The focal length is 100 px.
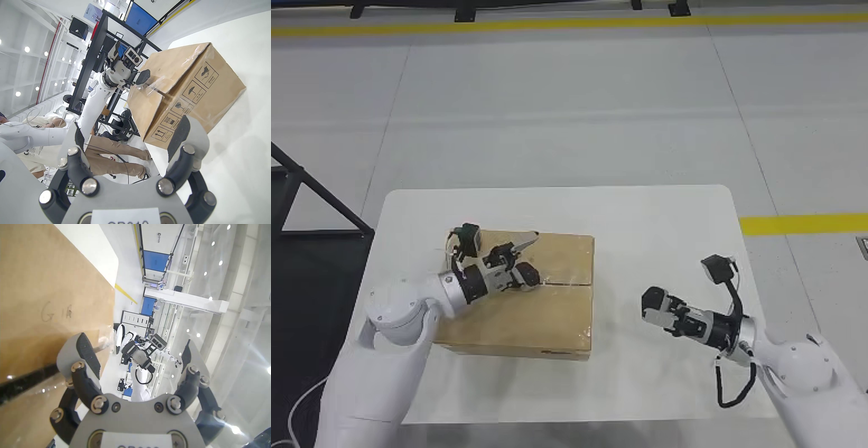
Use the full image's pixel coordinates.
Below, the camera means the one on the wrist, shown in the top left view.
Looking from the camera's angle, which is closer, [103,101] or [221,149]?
[221,149]

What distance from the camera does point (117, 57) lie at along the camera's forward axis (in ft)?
0.97

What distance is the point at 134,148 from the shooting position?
1054 mm

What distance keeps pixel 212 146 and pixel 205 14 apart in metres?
2.03

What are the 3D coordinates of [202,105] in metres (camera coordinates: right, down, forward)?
(0.162, -0.019, 0.228)

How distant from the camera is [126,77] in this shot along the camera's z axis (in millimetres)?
334

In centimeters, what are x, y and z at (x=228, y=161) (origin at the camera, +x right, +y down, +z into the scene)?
(21.2, 10.4, 21.3)

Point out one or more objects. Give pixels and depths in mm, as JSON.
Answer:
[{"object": "box", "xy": [186, 84], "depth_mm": 200}]

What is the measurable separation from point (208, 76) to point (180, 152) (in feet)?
0.66

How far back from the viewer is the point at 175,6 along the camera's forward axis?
2169mm

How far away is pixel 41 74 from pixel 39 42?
4.388ft

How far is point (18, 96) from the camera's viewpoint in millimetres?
3652

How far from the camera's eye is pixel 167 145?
0.27 metres

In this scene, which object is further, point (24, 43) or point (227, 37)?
point (24, 43)

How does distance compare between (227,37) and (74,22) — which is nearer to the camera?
(227,37)

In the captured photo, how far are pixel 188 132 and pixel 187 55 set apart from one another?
20.2 centimetres

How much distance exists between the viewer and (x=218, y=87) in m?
0.21

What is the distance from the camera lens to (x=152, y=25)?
2.94 meters
